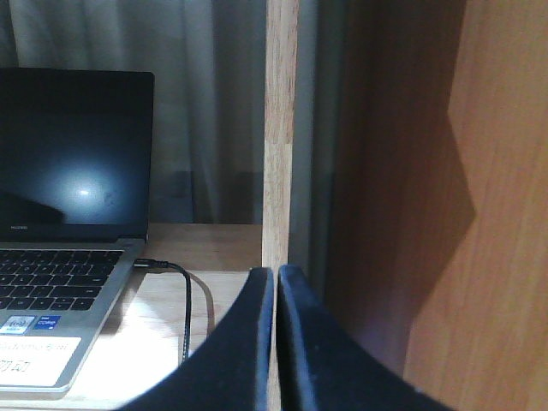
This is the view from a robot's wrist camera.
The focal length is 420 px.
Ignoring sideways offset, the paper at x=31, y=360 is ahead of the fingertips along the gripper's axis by 17cm.
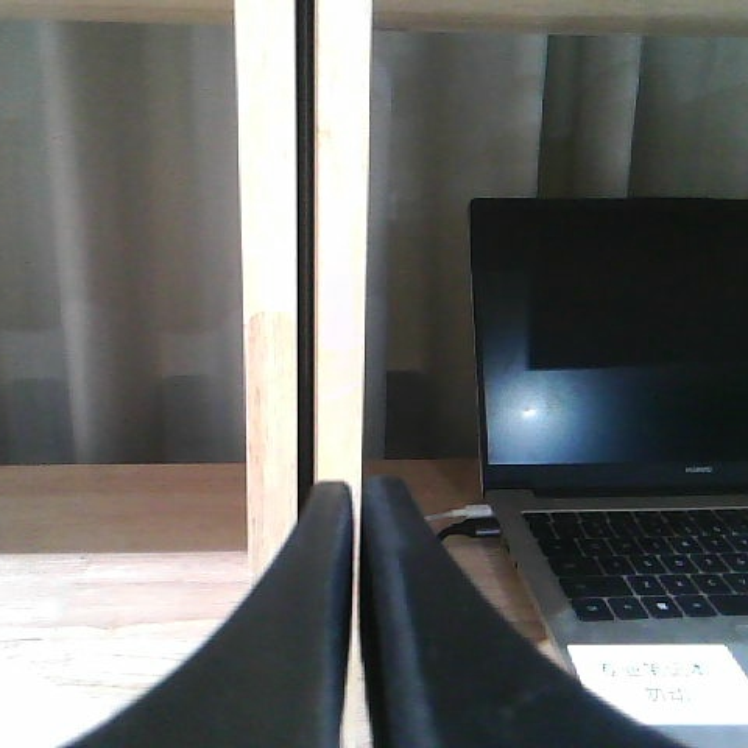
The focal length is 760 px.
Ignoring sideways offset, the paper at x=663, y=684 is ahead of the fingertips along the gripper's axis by 18cm.
